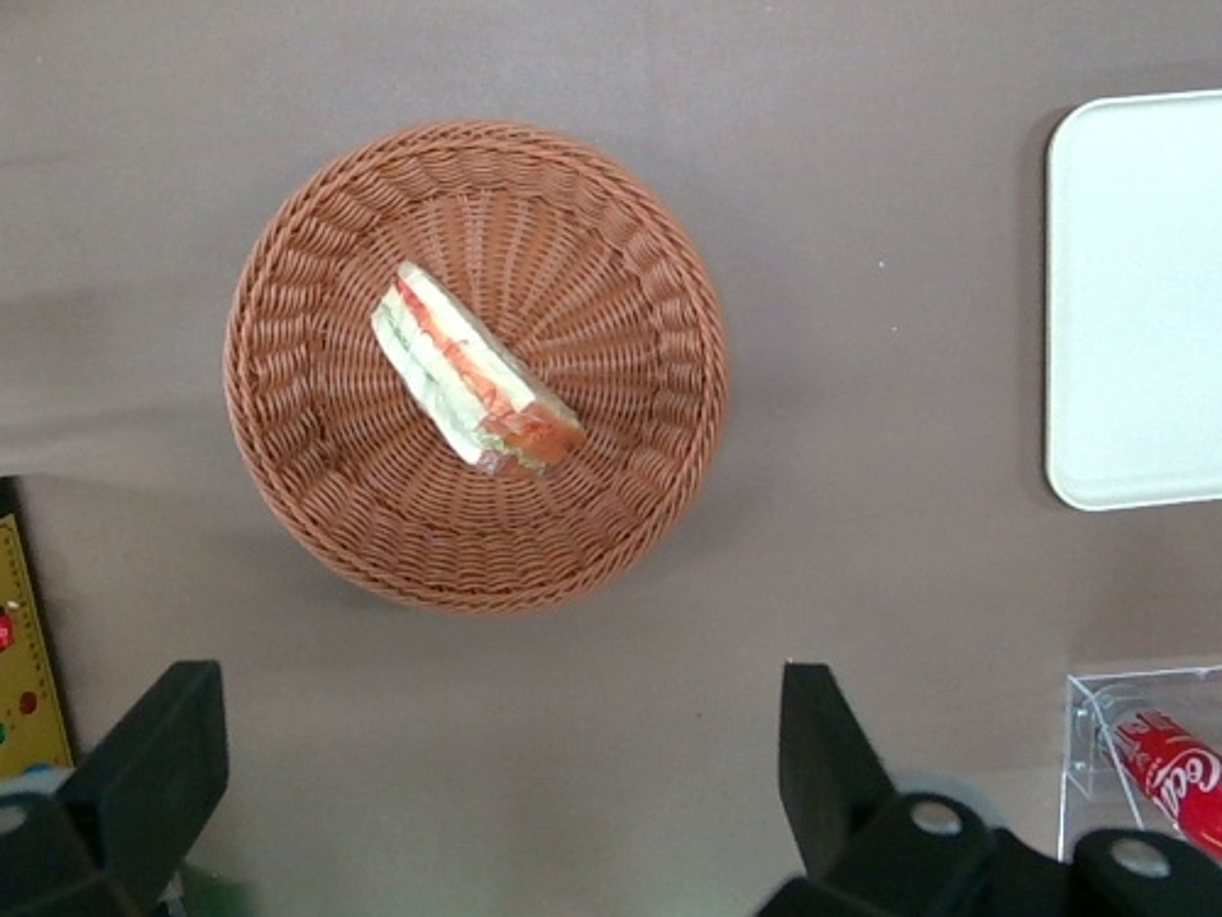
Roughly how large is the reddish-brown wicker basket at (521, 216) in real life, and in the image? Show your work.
Real size ≈ 29.2 cm
Edges: (226, 368), (727, 368)
Size in the image = 727 − 226 = 501 px
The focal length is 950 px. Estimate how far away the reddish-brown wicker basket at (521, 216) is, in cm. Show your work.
Distance from the camera = focal length × real size / size in the image = 950 × 29.2 / 501 = 55.4 cm
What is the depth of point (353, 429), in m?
0.60
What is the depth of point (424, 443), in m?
0.61
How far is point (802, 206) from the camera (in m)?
0.60
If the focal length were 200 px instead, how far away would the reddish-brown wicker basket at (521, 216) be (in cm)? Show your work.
Distance from the camera = focal length × real size / size in the image = 200 × 29.2 / 501 = 11.7 cm
